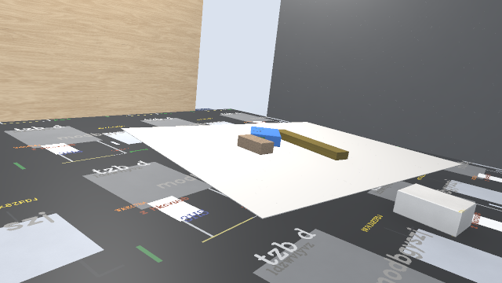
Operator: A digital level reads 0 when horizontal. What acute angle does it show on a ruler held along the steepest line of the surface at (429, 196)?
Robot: 2 deg
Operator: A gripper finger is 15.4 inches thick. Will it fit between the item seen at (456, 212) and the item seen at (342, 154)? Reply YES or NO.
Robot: NO
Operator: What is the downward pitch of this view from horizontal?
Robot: 13 deg
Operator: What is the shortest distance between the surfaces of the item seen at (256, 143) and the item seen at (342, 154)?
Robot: 3.6 inches
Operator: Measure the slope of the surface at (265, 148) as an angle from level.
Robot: 89 deg
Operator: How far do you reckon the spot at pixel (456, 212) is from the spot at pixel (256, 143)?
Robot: 12.6 inches
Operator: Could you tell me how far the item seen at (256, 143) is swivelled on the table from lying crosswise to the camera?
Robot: 48 deg
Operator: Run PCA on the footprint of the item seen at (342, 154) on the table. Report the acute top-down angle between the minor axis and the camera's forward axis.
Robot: 56 deg
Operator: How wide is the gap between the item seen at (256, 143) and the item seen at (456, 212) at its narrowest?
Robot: 9.5 inches
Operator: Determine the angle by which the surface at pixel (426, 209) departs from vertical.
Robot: 0 deg
